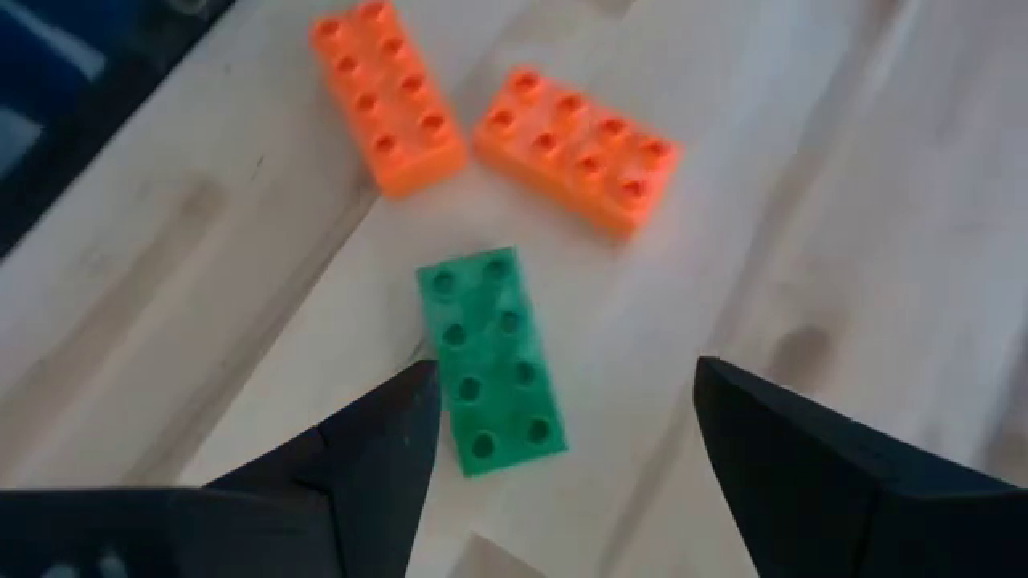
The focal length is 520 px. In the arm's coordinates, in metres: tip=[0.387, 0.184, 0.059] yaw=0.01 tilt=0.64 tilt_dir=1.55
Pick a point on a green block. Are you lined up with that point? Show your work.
Green block: at (490, 362)
Spot straight below the gripper: (554, 397)
Offset right in the picture ~ -0.020 m
Offset up in the picture ~ 0.011 m
Picture right, in the arm's axes = (cos(yaw), sin(yaw)) = (cos(0.01), sin(0.01)) = (1.000, 0.010)
Picture up, in the arm's axes = (-sin(yaw), cos(yaw)) = (-0.010, 1.000)
Move = offset right * picture right + offset up * picture up = -0.020 * (1.000, 0.010) + 0.011 * (-0.010, 1.000) = (-0.020, 0.011) m
New position = tip + move = (0.387, 0.184) + (-0.020, 0.011) = (0.367, 0.195) m
Length of the move = sqrt((-0.020)**2 + 0.011**2) = 0.023 m
Lined up (within 0.02 m)? 0.023 >= 0.02, so no
